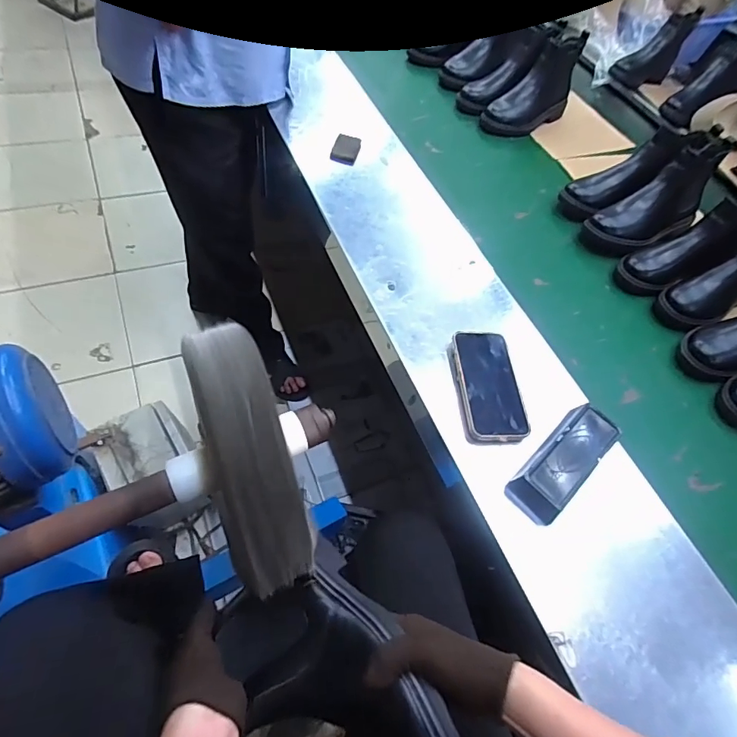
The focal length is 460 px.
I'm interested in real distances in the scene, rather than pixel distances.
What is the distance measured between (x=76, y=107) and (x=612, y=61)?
223.1 cm

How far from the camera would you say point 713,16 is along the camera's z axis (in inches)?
59.01

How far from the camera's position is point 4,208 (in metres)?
1.764

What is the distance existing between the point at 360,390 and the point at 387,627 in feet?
3.575

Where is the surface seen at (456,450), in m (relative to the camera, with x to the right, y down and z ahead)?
(0.111, 0.104, 0.584)

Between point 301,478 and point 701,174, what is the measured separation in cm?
111.9

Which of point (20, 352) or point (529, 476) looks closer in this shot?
point (529, 476)

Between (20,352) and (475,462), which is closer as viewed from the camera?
(475,462)

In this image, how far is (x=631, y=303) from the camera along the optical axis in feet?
2.660

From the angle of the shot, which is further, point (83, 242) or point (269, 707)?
point (83, 242)

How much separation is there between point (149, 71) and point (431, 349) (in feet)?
2.191

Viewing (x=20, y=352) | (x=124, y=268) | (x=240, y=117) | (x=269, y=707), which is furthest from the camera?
(x=124, y=268)

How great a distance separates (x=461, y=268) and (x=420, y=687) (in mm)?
588

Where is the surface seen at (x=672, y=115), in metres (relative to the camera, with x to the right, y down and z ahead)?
(0.734, -0.610, 1.108)

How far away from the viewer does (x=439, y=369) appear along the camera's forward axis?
2.105ft

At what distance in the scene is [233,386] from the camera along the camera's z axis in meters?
0.356

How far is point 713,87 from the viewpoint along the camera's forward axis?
1.094 metres

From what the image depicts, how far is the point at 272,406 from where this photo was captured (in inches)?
14.41

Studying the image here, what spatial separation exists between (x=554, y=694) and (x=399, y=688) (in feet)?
0.384

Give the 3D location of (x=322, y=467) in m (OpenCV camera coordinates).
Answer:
(-0.132, 0.285, 1.323)

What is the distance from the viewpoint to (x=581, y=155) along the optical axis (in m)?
1.116

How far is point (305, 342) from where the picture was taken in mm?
1617

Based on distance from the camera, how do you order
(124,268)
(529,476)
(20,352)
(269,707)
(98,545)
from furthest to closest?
(124,268) → (98,545) → (20,352) → (529,476) → (269,707)
